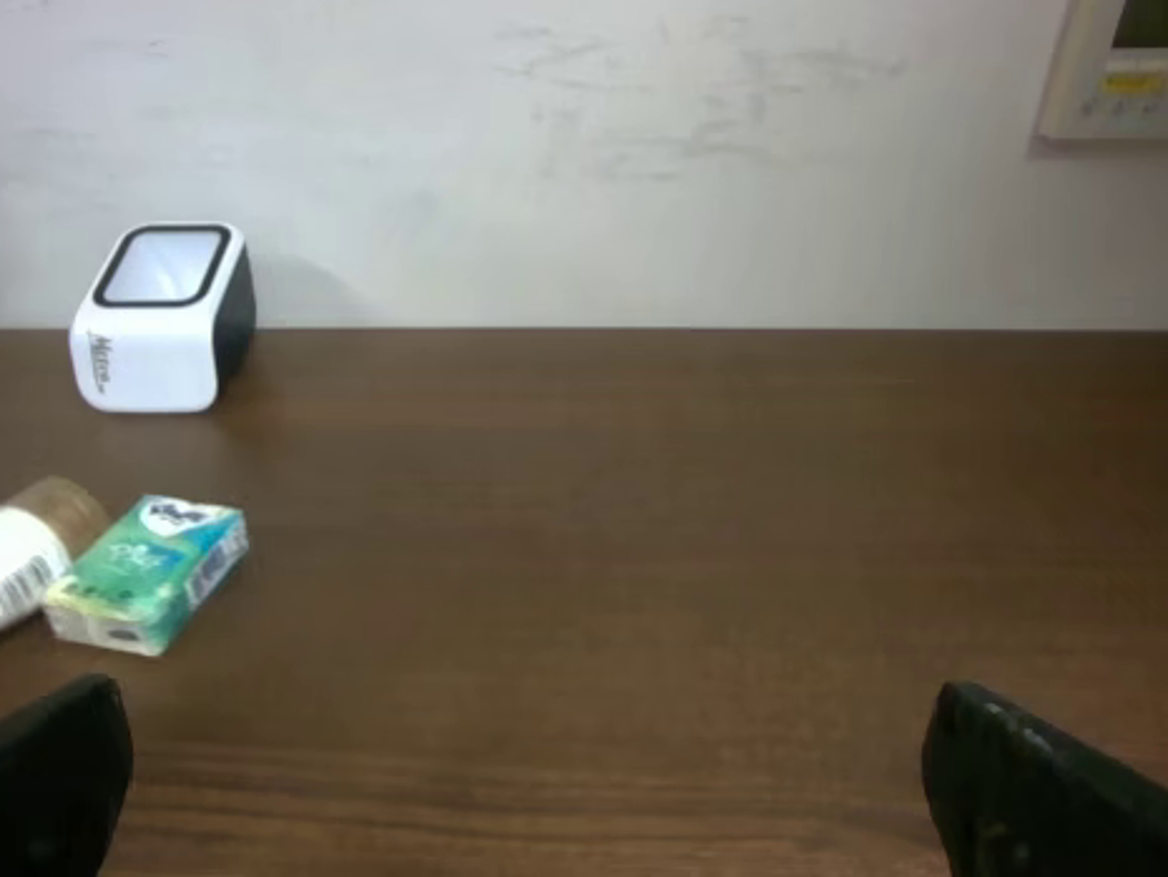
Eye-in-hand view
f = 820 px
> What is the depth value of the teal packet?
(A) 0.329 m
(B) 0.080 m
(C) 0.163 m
A
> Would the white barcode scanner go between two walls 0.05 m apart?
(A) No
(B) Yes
A
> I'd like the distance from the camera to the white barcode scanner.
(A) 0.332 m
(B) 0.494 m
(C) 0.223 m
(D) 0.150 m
B
